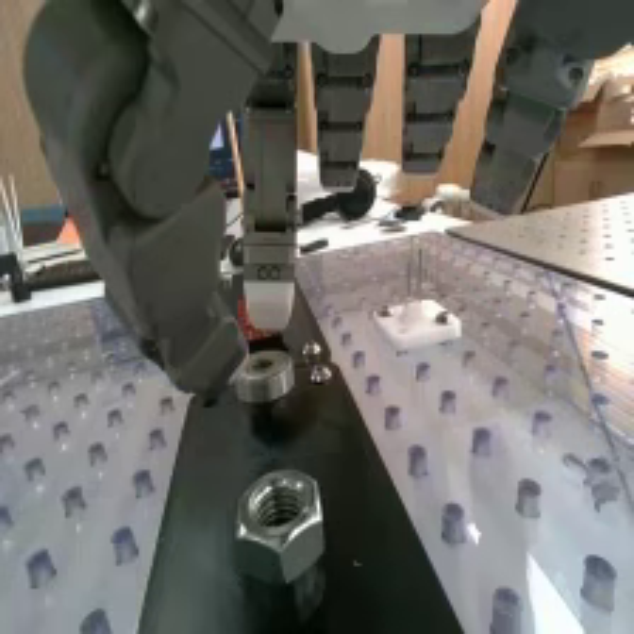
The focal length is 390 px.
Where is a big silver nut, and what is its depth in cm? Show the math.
Location: (270, 539)
Edge pixels: (236, 526), (321, 526)
Size in the image = 321 - 236 = 85 px
Actual size ~ 1.8 cm
Distance = focal length * actual size / size in the image = 390 * 1.8 / 85 = 8.3 cm
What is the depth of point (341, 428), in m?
0.141
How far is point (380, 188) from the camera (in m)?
1.137
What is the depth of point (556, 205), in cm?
292.4
